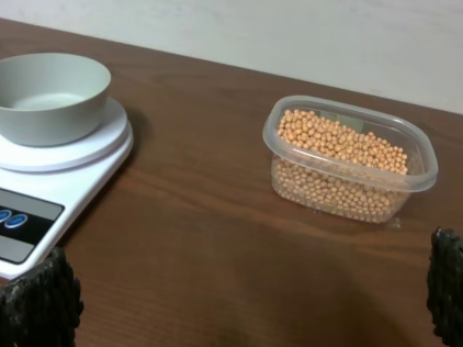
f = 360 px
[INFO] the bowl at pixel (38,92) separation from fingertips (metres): 0.37
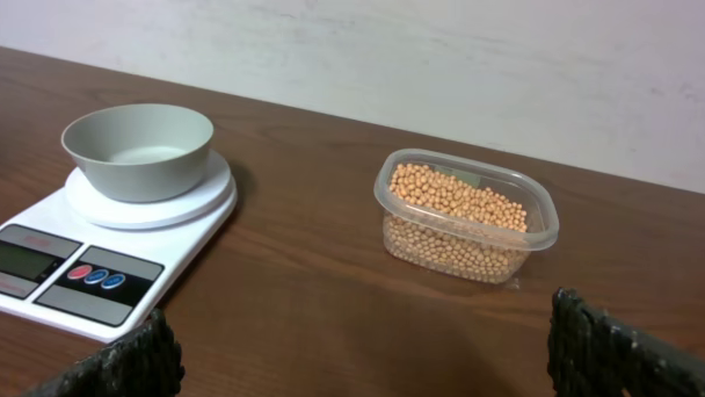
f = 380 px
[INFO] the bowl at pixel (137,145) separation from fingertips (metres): 0.37
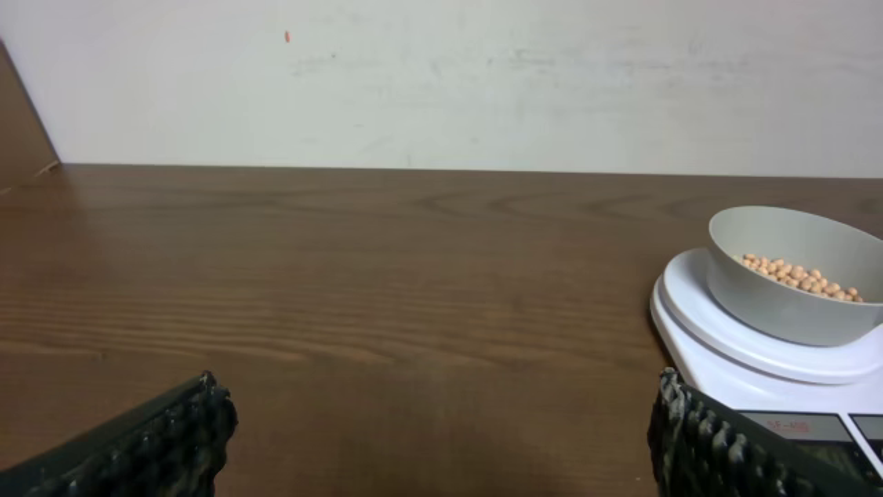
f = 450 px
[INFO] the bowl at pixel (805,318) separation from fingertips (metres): 0.28
